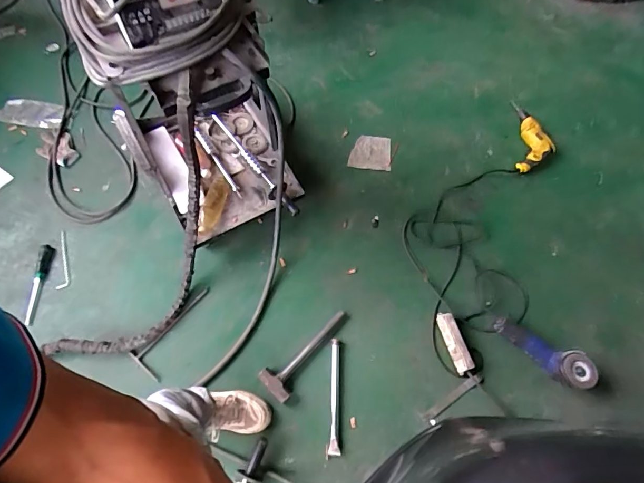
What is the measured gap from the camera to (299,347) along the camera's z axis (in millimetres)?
1306

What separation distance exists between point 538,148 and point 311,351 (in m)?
1.161

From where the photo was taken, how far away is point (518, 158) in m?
1.621

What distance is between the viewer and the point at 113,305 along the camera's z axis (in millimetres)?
1405

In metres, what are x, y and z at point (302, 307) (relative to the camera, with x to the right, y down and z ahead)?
(-0.066, 0.217, 1.395)

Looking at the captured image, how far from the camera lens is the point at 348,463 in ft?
3.953

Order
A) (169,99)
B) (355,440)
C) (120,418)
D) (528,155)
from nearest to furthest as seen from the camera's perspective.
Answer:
(120,418) < (169,99) < (355,440) < (528,155)

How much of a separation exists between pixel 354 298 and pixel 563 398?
701 mm

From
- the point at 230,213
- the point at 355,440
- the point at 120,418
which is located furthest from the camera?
the point at 230,213

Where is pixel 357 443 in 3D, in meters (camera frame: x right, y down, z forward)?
(0.101, 0.577, 1.219)

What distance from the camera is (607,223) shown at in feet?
5.088

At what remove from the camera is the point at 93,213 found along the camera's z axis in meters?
1.508

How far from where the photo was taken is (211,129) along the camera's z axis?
1.578 m

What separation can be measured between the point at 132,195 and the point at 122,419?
4.653 feet

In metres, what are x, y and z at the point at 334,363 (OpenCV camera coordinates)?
(0.039, 0.374, 1.305)

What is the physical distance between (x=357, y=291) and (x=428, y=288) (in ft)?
0.772

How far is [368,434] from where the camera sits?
123.8cm

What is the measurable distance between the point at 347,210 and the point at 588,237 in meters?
0.873

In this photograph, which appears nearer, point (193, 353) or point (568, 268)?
point (193, 353)

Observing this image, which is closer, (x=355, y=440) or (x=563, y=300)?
(x=355, y=440)

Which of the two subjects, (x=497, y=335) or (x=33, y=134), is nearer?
(x=497, y=335)

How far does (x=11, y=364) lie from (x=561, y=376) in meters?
1.419

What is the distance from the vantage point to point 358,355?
4.350 feet
